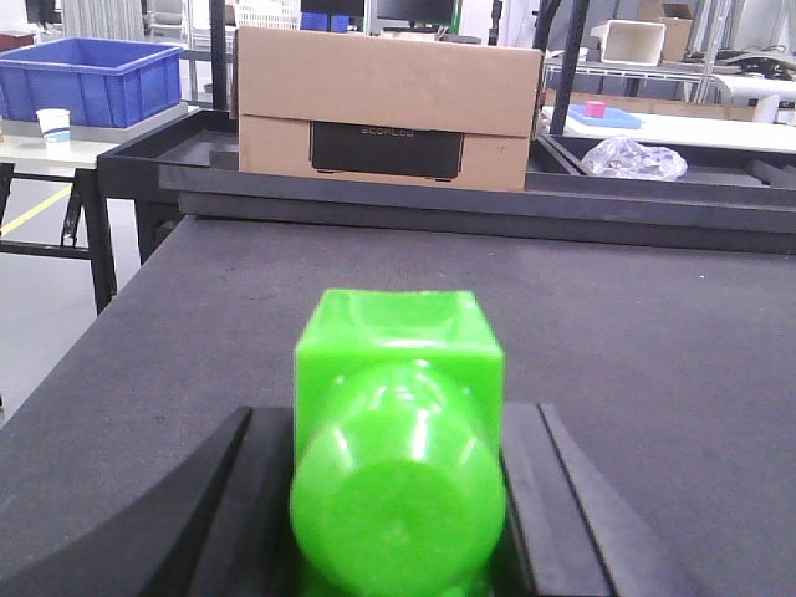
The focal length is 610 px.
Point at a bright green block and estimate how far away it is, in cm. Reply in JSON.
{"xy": [398, 411], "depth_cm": 8.0}
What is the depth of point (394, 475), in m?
0.076
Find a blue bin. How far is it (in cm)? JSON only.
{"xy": [87, 77], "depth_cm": 145.2}
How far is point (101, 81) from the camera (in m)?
1.455
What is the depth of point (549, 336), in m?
0.723
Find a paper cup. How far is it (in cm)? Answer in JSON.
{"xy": [51, 123], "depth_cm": 140.6}
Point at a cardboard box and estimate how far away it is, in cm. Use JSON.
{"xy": [384, 111], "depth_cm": 94.3}
